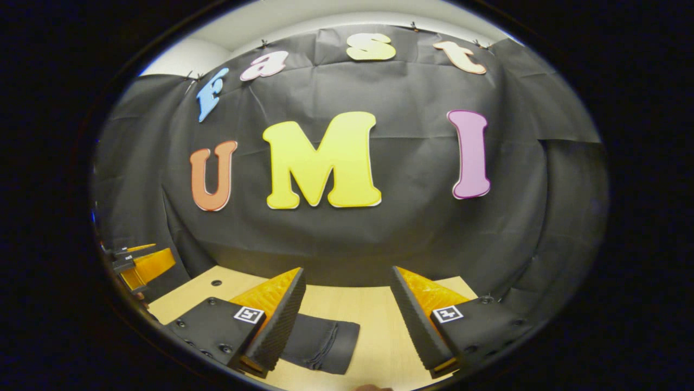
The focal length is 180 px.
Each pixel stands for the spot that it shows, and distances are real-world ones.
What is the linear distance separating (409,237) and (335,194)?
29.9cm

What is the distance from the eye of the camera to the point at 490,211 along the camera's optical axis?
508 millimetres

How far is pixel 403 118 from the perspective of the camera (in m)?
0.531

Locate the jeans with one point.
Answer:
(323, 344)

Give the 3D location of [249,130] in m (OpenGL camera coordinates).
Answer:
(-0.391, 0.316, -0.568)

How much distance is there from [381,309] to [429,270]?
250 millimetres

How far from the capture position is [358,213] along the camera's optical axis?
1.865 feet

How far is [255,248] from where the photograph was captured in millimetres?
617

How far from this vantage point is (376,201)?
558 mm

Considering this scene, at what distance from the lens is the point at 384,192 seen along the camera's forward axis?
557mm

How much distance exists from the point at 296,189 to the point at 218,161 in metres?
0.372

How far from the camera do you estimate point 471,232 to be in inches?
20.68

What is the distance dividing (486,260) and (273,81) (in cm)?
125.9

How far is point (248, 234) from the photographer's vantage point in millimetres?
610

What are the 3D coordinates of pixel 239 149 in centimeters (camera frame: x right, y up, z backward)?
(-42.6, 22.5, -57.1)
